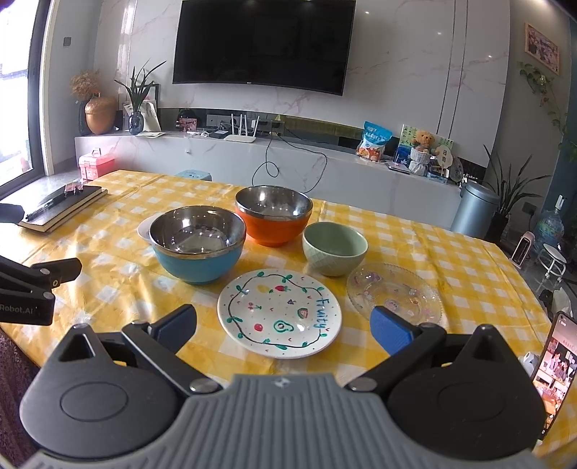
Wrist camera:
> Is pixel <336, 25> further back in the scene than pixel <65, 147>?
No.
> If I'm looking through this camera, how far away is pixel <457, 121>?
About 1.44 m.
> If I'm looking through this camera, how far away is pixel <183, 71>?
About 1.55 m.
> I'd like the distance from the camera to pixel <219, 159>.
About 1.67 m.
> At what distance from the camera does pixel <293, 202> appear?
About 0.47 m.
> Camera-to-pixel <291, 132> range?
About 1.77 m.
